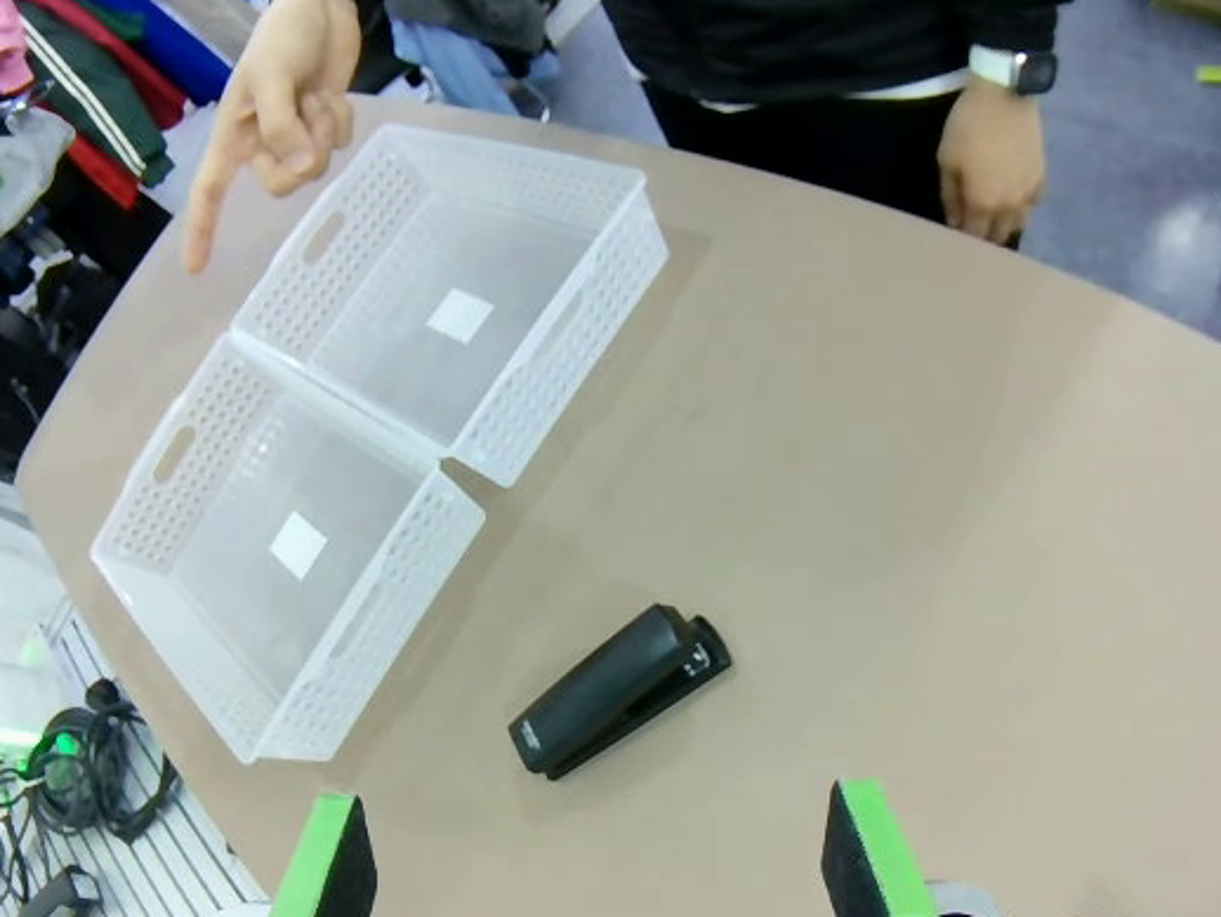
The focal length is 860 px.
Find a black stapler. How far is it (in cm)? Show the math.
Position in the image: (661, 656)
Opposite edges: (518, 751), (709, 624)
Size in the image = sqrt((709 - 518)^2 + (751 - 624)^2) = 229 px
Real size: about 11.9 cm
Distance from the camera = focal length * real size / size in the image = 860 * 11.9 / 229 = 44.7 cm
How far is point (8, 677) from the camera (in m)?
0.863
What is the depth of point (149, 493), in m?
0.633
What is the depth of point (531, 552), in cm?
52.0
